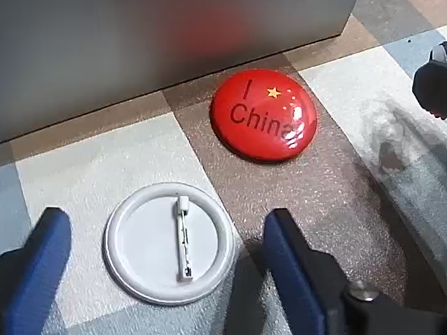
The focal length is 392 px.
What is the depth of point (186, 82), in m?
0.17
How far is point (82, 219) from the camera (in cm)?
12.7
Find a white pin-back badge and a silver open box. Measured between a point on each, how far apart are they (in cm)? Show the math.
White pin-back badge: pixel (169, 252), depth ≈ 12.0 cm
Silver open box: pixel (139, 21), depth ≈ 12.6 cm
Offset in the image plane ≈ 7.5 cm
Depth offset = 12.6 − 12.0 = 0.6 cm
Straight-line distance = √(offset in the image plane² + depth offset²) = √(7.5² + 0.6²) = 7.5 cm
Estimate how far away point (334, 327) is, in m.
0.07
